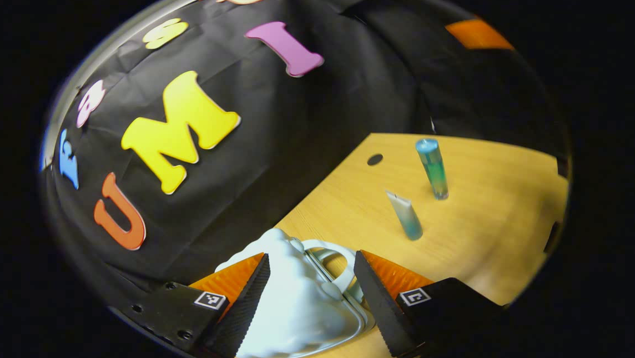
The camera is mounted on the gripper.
Question: Which is the more faraway one, point column 378, row 275 or point column 286, row 82? Answer in a sentence.
Answer: Point column 286, row 82 lies farther out.

Question: Compute the depth of point column 218, row 255 in camera coordinates. No need to be exact. Tell me briefly.
Answer: Somewhere near 41 cm.

Question: Estimate depth: point column 272, row 137. No need to be exact. Answer in a sentence.
Answer: It's roughly 40 cm from the lens.

Question: Determine whether point column 240, row 281 is positioned farther from the camera than point column 274, row 151.
Answer: No.

Question: Estimate how far point column 240, row 281 lies from point column 378, row 275 in the physical scene. No need to be exact. Tell me briefly.
Answer: Approximately 9 cm.

